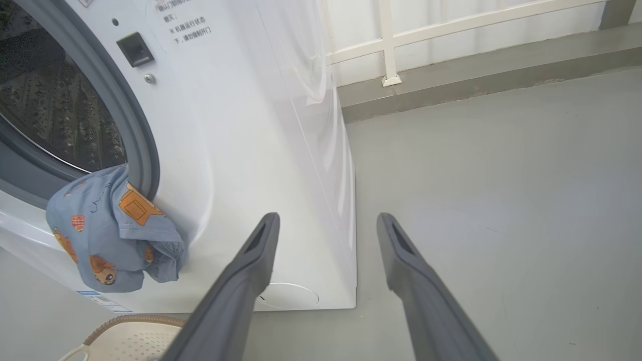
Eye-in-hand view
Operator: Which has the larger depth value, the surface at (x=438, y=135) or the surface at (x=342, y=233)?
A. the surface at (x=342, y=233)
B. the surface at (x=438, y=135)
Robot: B. the surface at (x=438, y=135)
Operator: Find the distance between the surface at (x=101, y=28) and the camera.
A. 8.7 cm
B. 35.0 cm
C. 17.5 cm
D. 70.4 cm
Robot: C. 17.5 cm
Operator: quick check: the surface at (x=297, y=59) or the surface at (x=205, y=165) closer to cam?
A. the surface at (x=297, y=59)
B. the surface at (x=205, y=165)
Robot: B. the surface at (x=205, y=165)
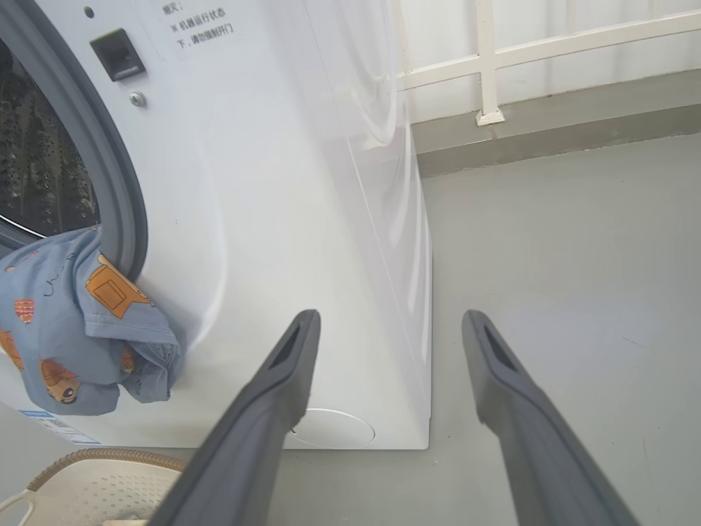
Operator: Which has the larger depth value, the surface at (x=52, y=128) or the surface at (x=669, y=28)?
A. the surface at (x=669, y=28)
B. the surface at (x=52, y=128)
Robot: A. the surface at (x=669, y=28)
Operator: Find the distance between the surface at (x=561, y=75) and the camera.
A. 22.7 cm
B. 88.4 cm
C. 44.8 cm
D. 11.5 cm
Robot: B. 88.4 cm
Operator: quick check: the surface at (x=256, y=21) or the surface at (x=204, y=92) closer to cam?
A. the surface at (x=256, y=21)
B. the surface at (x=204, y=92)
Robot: A. the surface at (x=256, y=21)
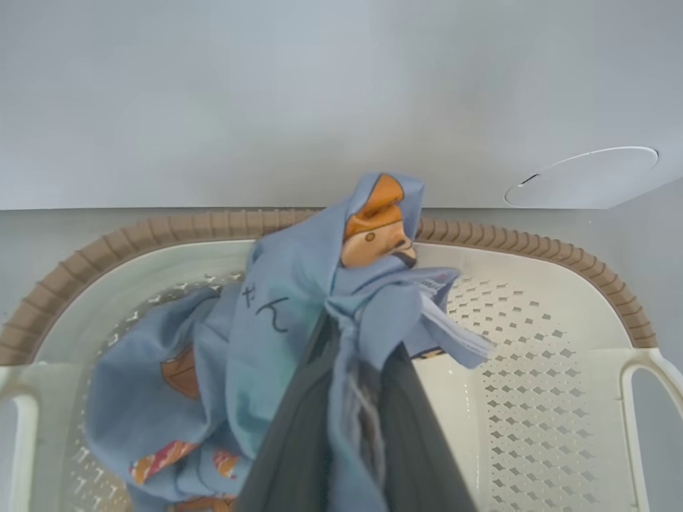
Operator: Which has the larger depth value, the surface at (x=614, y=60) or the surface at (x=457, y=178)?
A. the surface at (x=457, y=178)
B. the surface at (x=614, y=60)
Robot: A. the surface at (x=457, y=178)
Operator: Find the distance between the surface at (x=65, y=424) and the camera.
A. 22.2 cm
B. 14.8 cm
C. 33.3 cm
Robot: B. 14.8 cm
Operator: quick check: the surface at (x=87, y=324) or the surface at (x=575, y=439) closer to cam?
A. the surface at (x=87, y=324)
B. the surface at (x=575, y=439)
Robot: A. the surface at (x=87, y=324)
